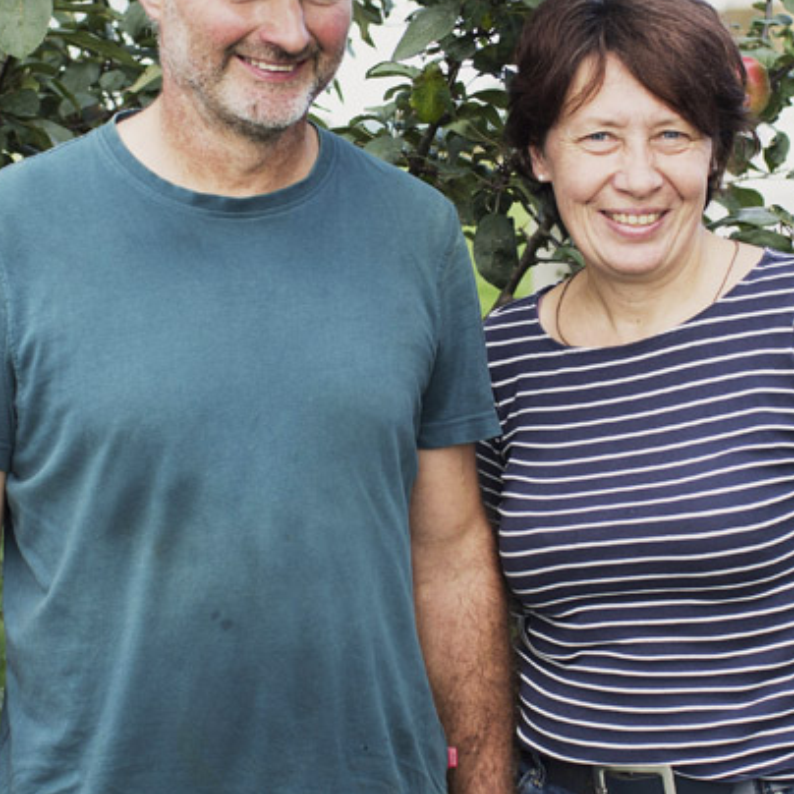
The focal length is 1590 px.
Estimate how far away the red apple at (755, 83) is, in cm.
223.2
